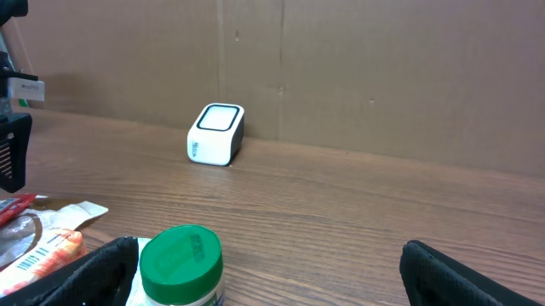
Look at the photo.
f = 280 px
The surface at (493, 228) is how far from the camera? Answer in cm.
Answer: Estimated at 38.8 centimeters.
How far does the surface at (527, 206) lie from the point of view of this shot? Answer in cm.
Answer: The camera is 43.8 centimeters from the surface at (527, 206).
Which one is closer to the lens, the surface at (255, 110) or the surface at (39, 227), in this image?
Answer: It looks like the surface at (39, 227) is nearer.
